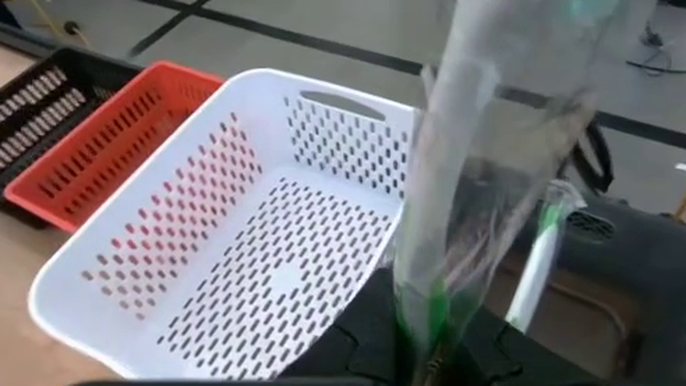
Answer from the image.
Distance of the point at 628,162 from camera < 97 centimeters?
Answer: no
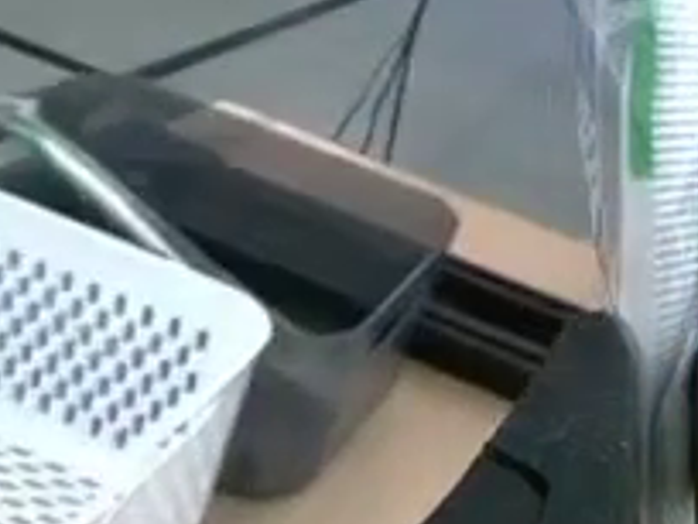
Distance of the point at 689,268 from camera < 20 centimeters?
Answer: yes
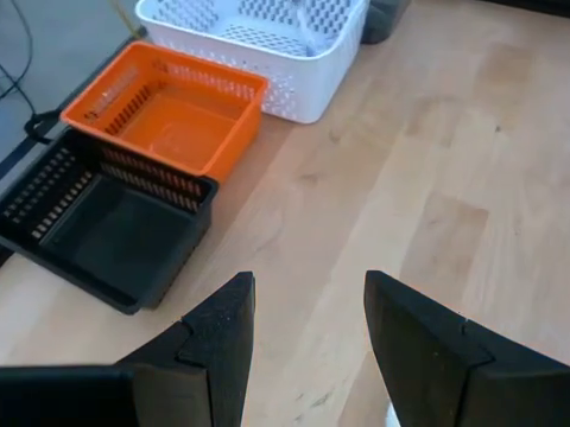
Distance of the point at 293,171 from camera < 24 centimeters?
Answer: no
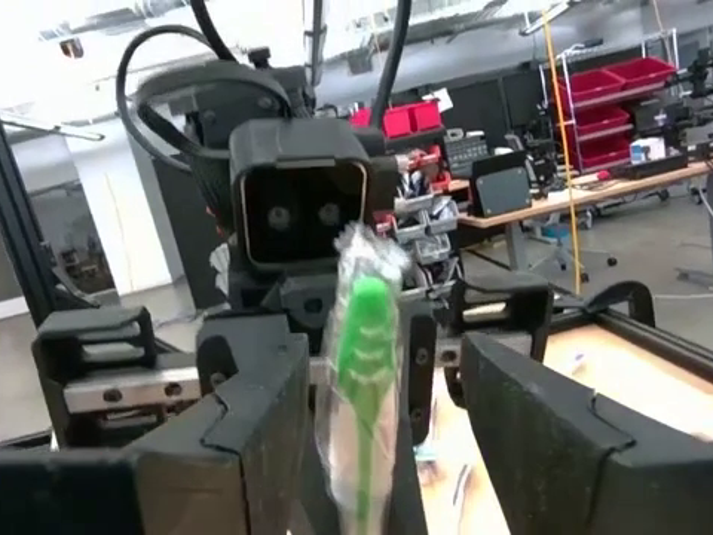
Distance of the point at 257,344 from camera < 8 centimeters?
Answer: no
